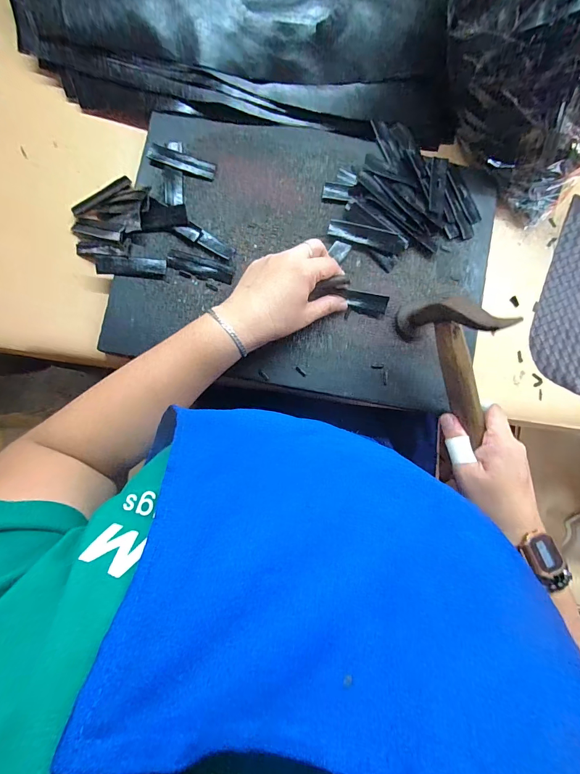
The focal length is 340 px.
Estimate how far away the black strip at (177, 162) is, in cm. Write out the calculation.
Opposite edges: (146, 152), (216, 173)
Physical size ≈ 7.9 cm
Size in the image = sqrt((216 - 146)^2 + (173 - 152)^2) = 73 px
Depth = focal length * physical size / size in the image = 340 * 7.9 / 73 = 36.8 cm
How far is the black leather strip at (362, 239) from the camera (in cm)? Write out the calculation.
Opposite edges: (328, 225), (405, 249)
Physical size ≈ 8.9 cm
Size in the image = sqrt((405 - 328)^2 + (249 - 225)^2) = 81 px
Depth = focal length * physical size / size in the image = 340 * 8.9 / 81 = 37.4 cm
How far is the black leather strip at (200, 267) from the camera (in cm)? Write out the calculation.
Opposite edges: (166, 258), (233, 278)
Physical size ≈ 7.5 cm
Size in the image = sqrt((233 - 166)^2 + (278 - 258)^2) = 70 px
Depth = focal length * physical size / size in the image = 340 * 7.5 / 70 = 36.4 cm
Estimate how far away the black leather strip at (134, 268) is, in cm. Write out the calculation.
Opposite edges: (94, 264), (167, 270)
Physical size ≈ 7.6 cm
Size in the image = sqrt((167 - 94)^2 + (270 - 264)^2) = 73 px
Depth = focal length * physical size / size in the image = 340 * 7.6 / 73 = 35.4 cm
